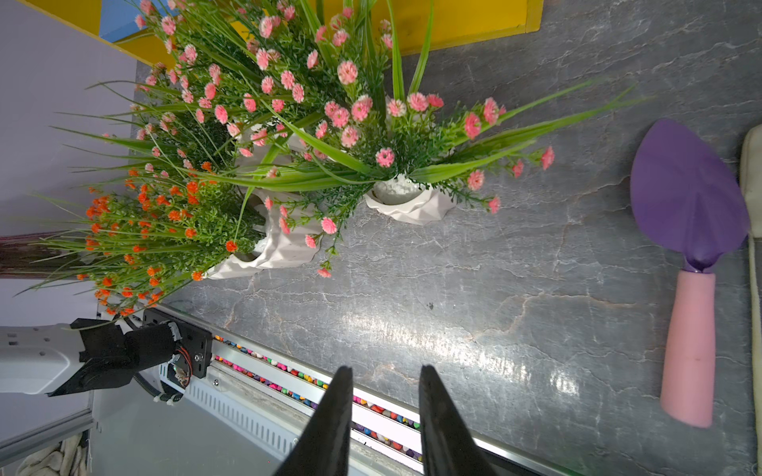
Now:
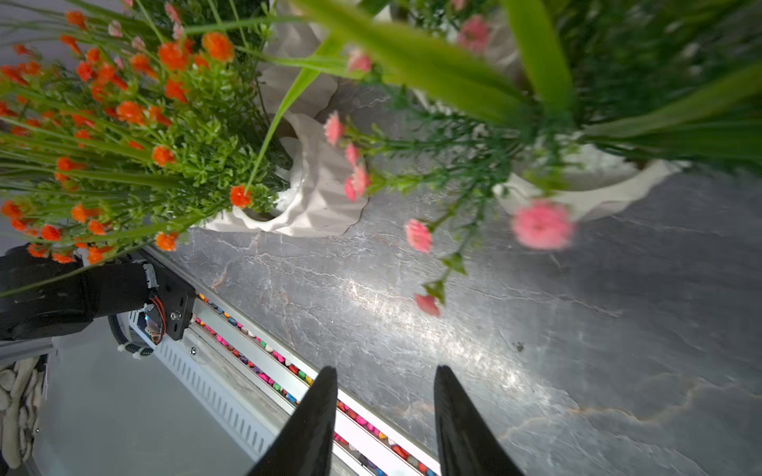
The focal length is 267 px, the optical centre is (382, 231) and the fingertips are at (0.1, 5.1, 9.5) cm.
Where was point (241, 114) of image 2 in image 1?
[228, 200]
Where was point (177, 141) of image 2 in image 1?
[195, 223]
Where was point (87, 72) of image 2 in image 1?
[143, 199]
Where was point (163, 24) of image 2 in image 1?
[178, 162]
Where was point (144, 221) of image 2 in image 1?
[180, 272]
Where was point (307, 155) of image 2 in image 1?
[271, 213]
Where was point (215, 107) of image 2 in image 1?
[213, 201]
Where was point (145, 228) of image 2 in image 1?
[181, 277]
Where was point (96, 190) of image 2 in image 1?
[150, 261]
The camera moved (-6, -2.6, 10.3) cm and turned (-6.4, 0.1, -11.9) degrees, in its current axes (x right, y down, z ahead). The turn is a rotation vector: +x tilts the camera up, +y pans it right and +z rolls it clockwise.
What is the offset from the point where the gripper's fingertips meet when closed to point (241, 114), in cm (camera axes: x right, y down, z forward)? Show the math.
In image 1: (228, 200)
Lens distortion: small, but non-square pixels can throw off triangulation
Depth by eye ≈ 13.1 cm
Right of the camera ≈ -7.0 cm
Down from the camera ≈ -5.4 cm
From the fingertips = (right, down, depth) - fingertips = (-7.0, -5.4, 13.1) - (0.1, 5.1, 9.5) = (-7.1, -10.5, 3.6) cm
Is that point where the fingertips would close? no
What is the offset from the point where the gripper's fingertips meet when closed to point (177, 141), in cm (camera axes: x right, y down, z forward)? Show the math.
In image 1: (195, 223)
Lens distortion: small
Corrected for the turn = (195, 223) rotated by (6.4, -0.1, 11.9) degrees = (200, 154)
Shift in x = 200 - 177 = 23 px
Pixels from centre = 200 - 382 = -182 px
Depth = (focal length · move right - pixels from centre · move ahead) / shift = (267 · (-6) - (-182) · 10.3) / 23 = (-1602 - (-1874.6)) / 23 = 272.6 / 23 = 11.9 cm
Right of the camera ≈ -9.3 cm
Down from the camera ≈ -3.8 cm
From the fingertips = (right, down, depth) - fingertips = (-9.3, -3.8, 11.9) - (0.1, 5.1, 9.5) = (-9.4, -8.9, 2.4) cm
Is that point where the fingertips would close? no
